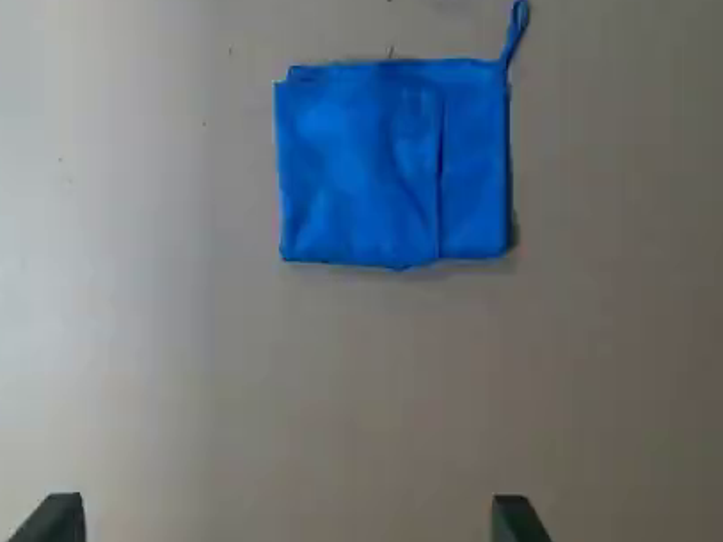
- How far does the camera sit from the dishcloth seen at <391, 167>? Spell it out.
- twenty inches
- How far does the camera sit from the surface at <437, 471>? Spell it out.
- twenty-two inches
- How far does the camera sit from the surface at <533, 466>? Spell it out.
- twenty-two inches
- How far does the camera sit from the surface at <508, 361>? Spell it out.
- twenty-two inches
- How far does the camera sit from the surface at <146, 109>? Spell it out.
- twenty inches
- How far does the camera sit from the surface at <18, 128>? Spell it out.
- twenty inches
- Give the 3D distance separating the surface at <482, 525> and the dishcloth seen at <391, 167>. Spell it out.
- twelve inches
